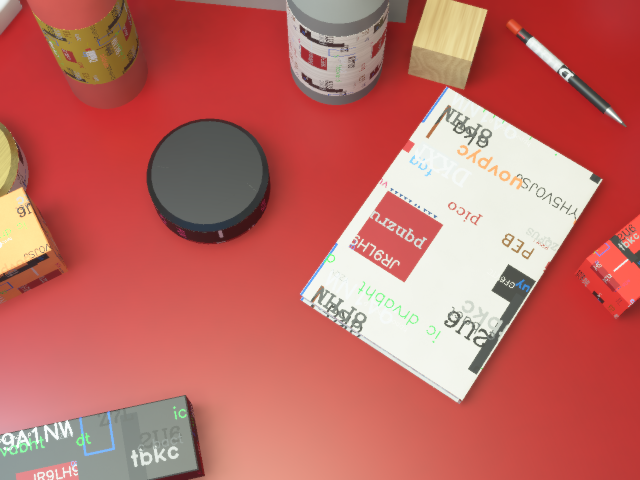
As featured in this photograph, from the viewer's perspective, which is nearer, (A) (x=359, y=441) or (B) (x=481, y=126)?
(A) (x=359, y=441)

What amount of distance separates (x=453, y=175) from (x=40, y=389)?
322mm

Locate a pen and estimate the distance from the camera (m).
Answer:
(562, 70), 0.779 m

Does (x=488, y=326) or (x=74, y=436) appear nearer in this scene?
(x=74, y=436)

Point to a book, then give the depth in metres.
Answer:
(451,243), 0.728 metres

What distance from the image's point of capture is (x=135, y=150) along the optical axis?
0.77 meters

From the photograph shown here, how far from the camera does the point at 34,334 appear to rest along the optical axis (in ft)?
2.37

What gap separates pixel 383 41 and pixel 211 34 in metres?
0.14

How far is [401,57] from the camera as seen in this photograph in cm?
79.1

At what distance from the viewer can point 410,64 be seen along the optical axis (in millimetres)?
772

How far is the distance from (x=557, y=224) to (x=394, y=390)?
0.16 metres

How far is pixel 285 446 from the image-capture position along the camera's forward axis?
0.70 metres

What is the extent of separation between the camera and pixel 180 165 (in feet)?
2.38

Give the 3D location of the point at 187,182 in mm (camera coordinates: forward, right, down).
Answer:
(721, -91, -40)

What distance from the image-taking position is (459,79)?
2.527 feet

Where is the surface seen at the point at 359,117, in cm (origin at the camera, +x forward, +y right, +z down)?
(77.5, 2.9, -9.1)

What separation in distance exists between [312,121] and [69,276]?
20.8 cm

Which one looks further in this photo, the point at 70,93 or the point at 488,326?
the point at 70,93

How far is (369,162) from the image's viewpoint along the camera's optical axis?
764mm
